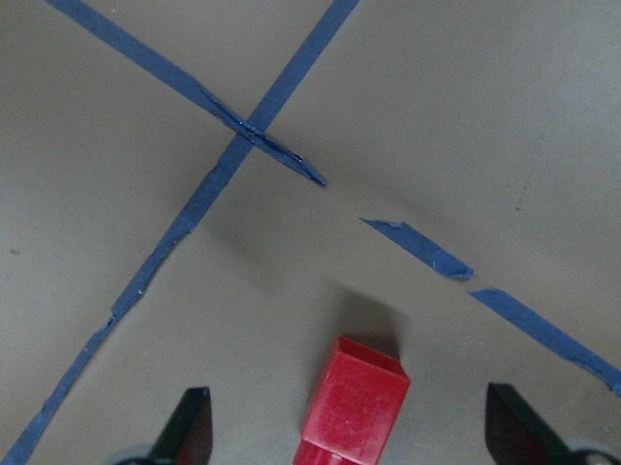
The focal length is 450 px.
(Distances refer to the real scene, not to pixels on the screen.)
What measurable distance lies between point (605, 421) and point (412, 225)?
0.12 m

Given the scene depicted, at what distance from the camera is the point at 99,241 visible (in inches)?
8.36

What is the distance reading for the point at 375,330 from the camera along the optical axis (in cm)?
20.5

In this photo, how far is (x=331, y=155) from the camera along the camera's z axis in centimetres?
20.9

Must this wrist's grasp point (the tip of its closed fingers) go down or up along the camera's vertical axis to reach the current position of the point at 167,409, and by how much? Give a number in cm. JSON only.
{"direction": "down", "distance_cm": 2.4}

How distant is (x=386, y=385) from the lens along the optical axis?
0.564 ft

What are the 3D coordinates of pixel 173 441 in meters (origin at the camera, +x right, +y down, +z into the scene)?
(-0.035, 0.052, 0.113)

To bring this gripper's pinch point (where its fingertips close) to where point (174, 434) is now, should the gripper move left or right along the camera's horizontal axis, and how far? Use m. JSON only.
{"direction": "left", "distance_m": 0.047}

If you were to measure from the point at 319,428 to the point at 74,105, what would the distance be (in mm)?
184

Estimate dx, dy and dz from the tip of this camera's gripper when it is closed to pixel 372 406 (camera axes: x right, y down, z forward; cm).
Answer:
(1.1, 0.9, 1.1)

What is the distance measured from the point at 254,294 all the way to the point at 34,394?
0.375 ft

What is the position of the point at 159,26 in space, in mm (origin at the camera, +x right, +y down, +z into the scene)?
(-73, -98, 215)

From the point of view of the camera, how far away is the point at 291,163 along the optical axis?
0.21m

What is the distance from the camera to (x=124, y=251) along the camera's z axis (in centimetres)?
21.2

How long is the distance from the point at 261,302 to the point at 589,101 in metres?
0.18

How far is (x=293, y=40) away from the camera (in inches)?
8.37

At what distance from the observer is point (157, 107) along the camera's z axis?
214 mm

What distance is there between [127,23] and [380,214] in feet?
0.50

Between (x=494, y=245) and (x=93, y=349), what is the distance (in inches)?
7.52

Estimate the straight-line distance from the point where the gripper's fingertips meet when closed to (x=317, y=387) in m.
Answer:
0.03

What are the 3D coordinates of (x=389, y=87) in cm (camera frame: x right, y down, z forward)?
(3.6, -6.7, 20.9)

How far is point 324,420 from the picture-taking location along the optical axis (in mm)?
172
